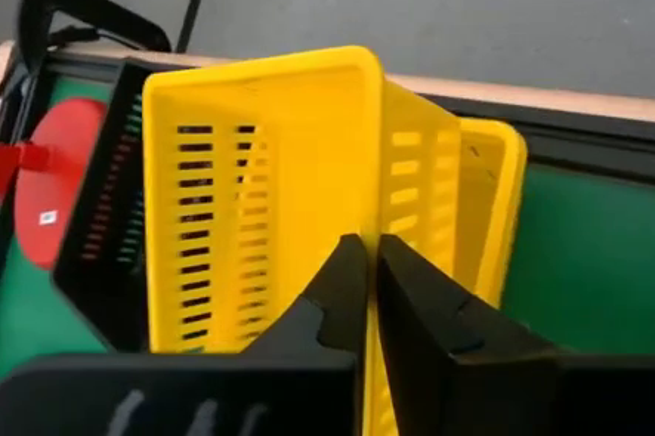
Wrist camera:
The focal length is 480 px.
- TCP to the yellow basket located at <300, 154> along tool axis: 0.070 m
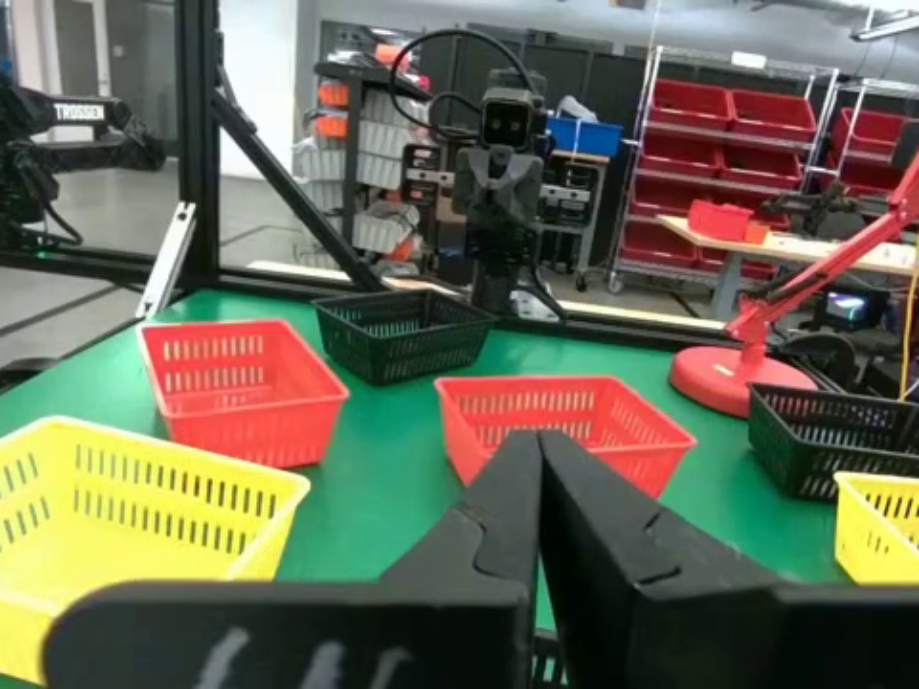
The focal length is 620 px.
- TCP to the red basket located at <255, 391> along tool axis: 0.358 m
